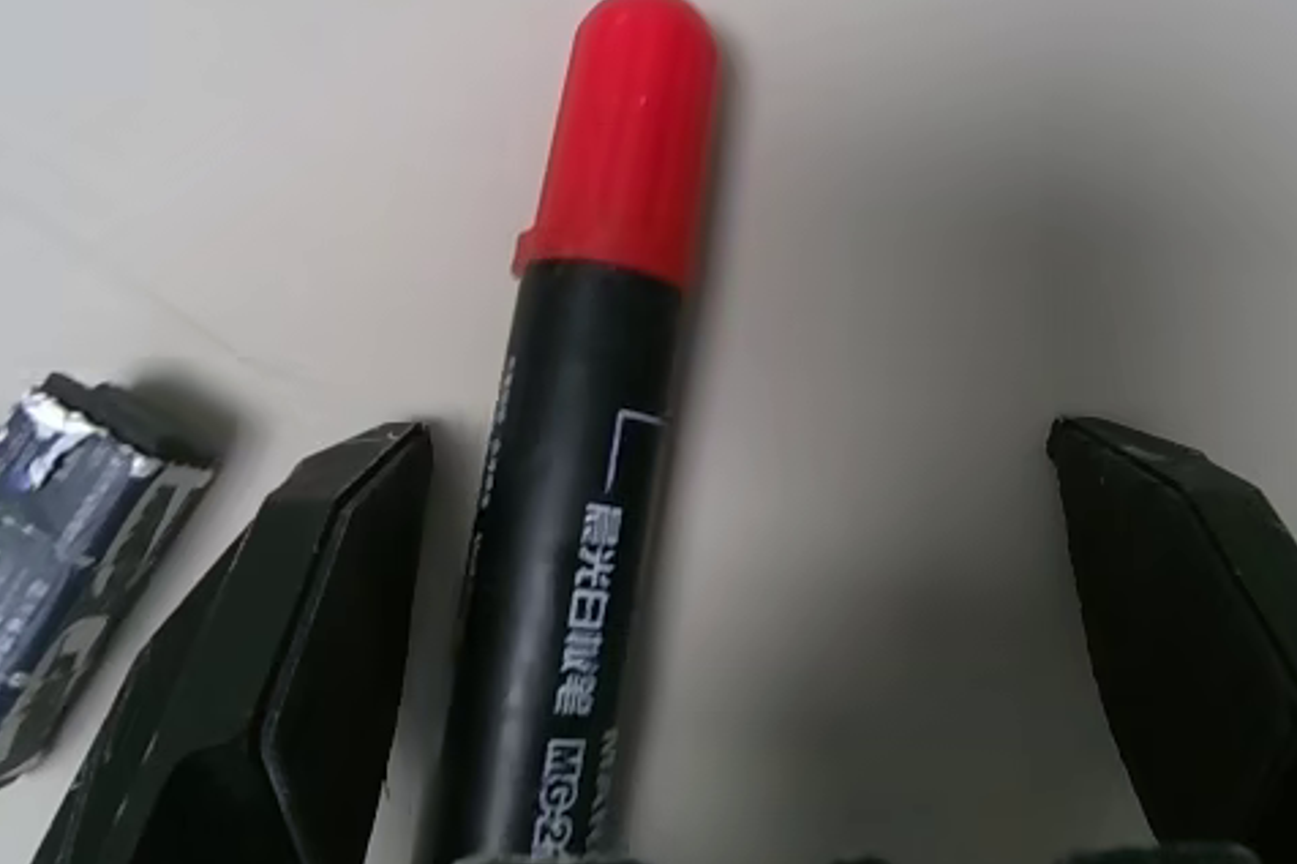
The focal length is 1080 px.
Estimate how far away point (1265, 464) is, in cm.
12.3
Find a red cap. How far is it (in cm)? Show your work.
Location: (622, 197)
Edges: (556, 128), (707, 147)
Size in pixels = √((707 − 556)² + (147 − 128)²) = 152 px
Physical size ≈ 1.7 cm
Distance = focal length × physical size / size in pixels = 1080 × 1.7 / 152 = 12.1 cm
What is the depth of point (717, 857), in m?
0.12
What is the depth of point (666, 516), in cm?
12.5
